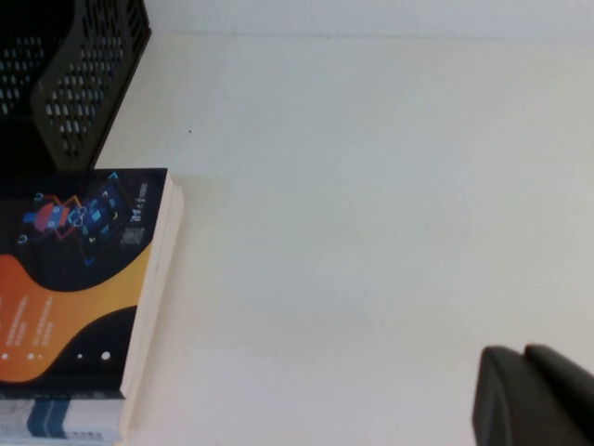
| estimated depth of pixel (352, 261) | 427 mm |
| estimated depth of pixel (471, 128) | 520 mm |
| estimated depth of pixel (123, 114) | 546 mm |
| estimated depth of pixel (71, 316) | 343 mm |
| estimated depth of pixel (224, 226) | 453 mm |
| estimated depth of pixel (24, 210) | 400 mm |
